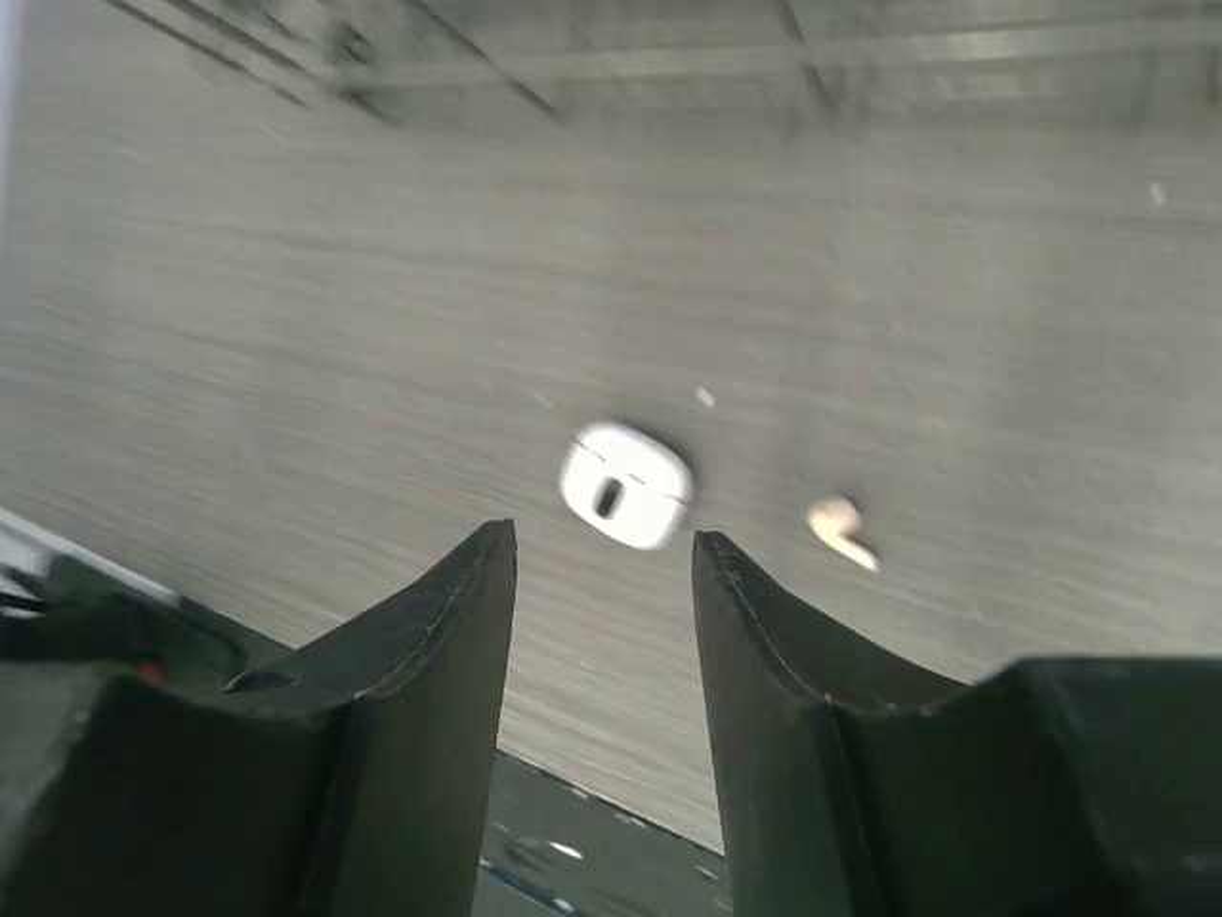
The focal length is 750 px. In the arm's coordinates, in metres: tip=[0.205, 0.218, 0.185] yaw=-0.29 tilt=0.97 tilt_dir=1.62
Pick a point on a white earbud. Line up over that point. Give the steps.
White earbud: at (833, 516)
Where the gripper would land: (794, 509)
Gap right in the picture ~ 0.017 m
Gap up in the picture ~ -0.001 m
Picture right, in the arm's axes = (cos(yaw), sin(yaw)) = (cos(-0.29), sin(-0.29)) = (0.958, -0.286)
Picture up, in the arm's axes = (-sin(yaw), cos(yaw)) = (0.286, 0.958)
Move = gap right * picture right + gap up * picture up = 0.017 * (0.958, -0.286) + (-0.001) * (0.286, 0.958) = (0.016, -0.006) m
Goal = tip + move = (0.205, 0.218) + (0.016, -0.006) = (0.221, 0.212) m
Length of the move = sqrt(0.016**2 + (-0.006)**2) = 0.017 m
Lined up before the move (within 0.02 m)? 0.017 < 0.02, so yes
